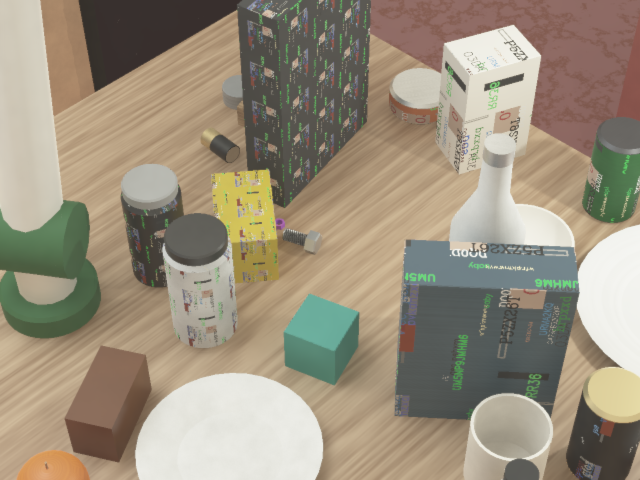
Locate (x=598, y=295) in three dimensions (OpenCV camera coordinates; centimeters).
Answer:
(32.1, 6.4, 138.1)

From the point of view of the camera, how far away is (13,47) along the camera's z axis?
3.756 feet

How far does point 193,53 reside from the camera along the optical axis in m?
1.72

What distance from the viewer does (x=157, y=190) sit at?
131.4cm

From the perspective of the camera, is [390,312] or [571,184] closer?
[390,312]

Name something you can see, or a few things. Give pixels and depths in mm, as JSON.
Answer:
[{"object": "box", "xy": [485, 94], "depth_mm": 1457}]

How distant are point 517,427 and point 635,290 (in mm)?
271

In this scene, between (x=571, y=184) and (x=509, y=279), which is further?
(x=571, y=184)

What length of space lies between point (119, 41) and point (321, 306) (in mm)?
1437

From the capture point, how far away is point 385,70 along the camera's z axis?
1.69 metres

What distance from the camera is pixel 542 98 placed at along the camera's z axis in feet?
9.13

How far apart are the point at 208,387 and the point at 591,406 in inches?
16.00

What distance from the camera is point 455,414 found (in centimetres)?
127.0

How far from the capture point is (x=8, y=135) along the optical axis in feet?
3.94

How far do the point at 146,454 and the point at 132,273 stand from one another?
0.883ft

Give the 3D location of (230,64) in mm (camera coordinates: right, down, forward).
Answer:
(-127, -249, 1700)

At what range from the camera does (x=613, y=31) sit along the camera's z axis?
2.96 m

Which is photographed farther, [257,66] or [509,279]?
[257,66]
